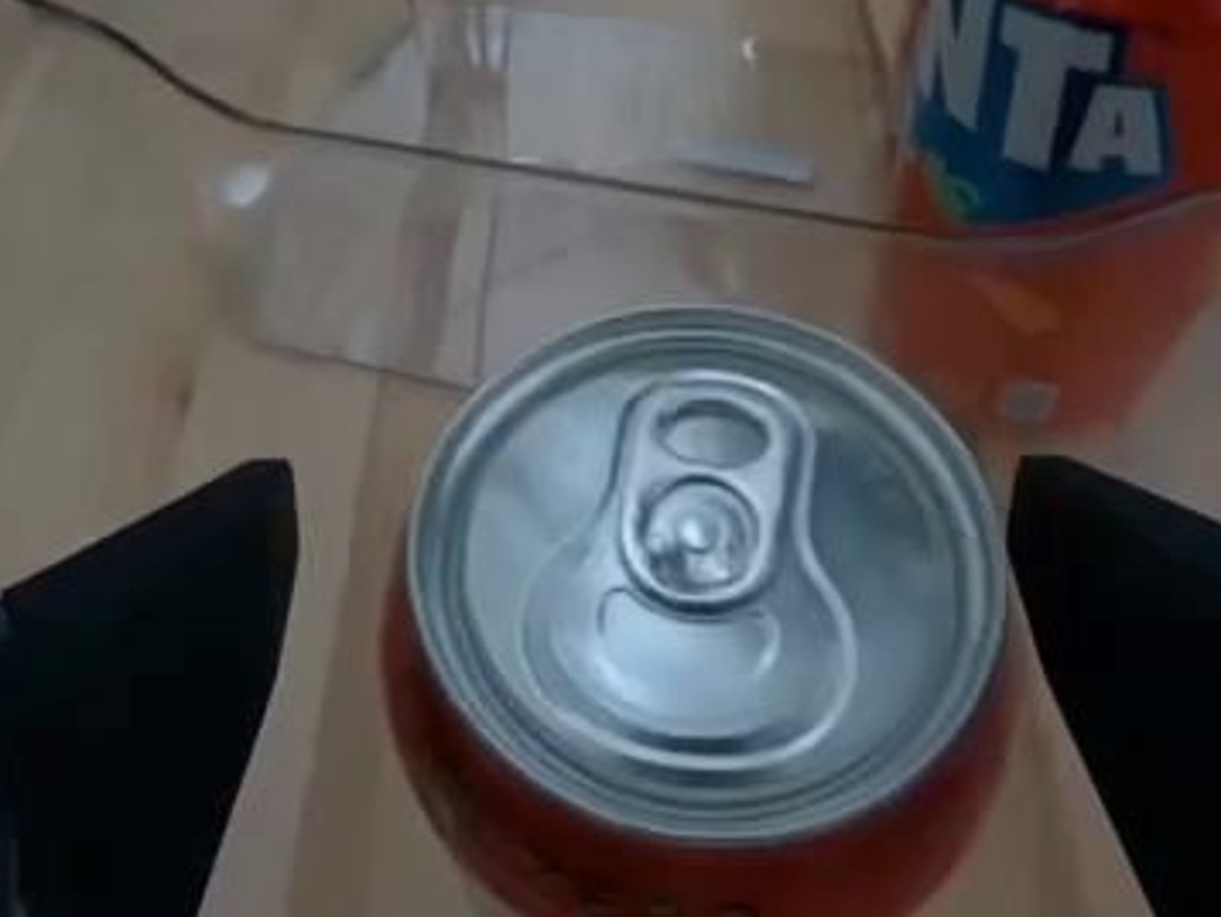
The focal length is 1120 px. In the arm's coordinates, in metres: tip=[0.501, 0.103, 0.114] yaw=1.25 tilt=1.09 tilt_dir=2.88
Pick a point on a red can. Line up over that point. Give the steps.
Red can: at (699, 600)
Where the gripper would land: (633, 504)
Offset right in the picture ≈ 0.006 m
Offset up in the picture ≈ -0.012 m
Picture right, in the arm's axes = (cos(yaw), sin(yaw)) = (cos(1.25), sin(1.25)) = (0.315, 0.949)
Picture up, in the arm's axes = (-sin(yaw), cos(yaw)) = (-0.949, 0.315)
Move = offset right × picture right + offset up × picture up = 0.006 × (0.315, 0.949) + (-0.012) × (-0.949, 0.315) = (0.013, 0.002) m
Target = tip + move = (0.501, 0.103) + (0.013, 0.002) = (0.514, 0.105) m
Distance to move = √(0.013² + 0.002²) = 0.013 m
Already lined up (within 0.02 m)? 0.013 < 0.02, so yes
